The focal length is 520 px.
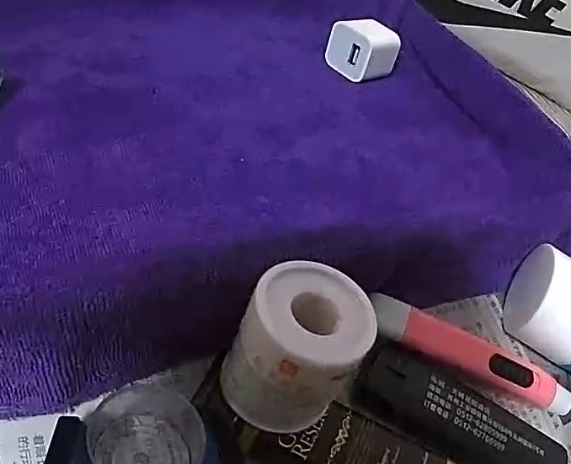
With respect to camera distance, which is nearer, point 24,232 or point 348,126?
point 24,232

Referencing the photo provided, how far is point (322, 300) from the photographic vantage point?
0.377 feet

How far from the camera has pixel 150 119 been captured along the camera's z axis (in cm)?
19.7

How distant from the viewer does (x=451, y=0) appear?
323 millimetres

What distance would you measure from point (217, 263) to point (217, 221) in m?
0.055

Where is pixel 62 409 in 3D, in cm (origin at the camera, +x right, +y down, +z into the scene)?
(-5.4, 4.4, 11.3)

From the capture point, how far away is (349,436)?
12.5cm

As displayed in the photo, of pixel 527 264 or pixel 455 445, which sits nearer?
pixel 455 445

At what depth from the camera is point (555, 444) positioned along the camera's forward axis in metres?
0.142

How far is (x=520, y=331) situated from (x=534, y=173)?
0.338 ft

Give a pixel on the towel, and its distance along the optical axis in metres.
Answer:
(135,189), 0.170 metres

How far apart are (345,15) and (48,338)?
27.5 centimetres

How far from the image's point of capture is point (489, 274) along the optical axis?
0.589 ft

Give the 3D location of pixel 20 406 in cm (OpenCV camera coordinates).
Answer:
(-6.2, 4.1, 10.6)

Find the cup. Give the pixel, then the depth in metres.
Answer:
[146, 460], 0.106 metres

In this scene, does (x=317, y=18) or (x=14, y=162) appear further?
(x=317, y=18)

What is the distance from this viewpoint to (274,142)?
0.680 ft

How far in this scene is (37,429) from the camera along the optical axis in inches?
4.35

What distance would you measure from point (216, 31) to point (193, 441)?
22.0 centimetres
